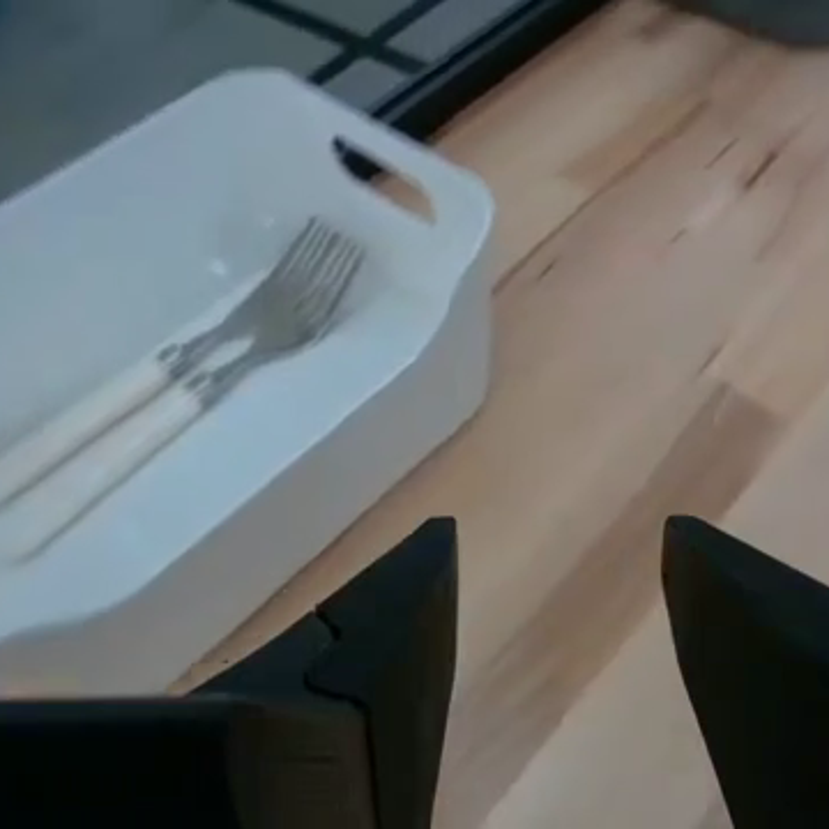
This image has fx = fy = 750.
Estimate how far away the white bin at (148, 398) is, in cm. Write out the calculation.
Real span ≈ 15.6 cm
Edge pixels: (28, 189), (264, 600)
Span in pixels = √((264 − 28)² + (600 − 189)²) = 474 px
Distance from the camera = focal length × real span ÷ span in pixels = 750 × 15.6 ÷ 474 = 24.7 cm
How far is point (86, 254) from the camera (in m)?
0.27
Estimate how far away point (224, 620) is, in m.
0.23
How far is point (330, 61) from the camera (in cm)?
193.5
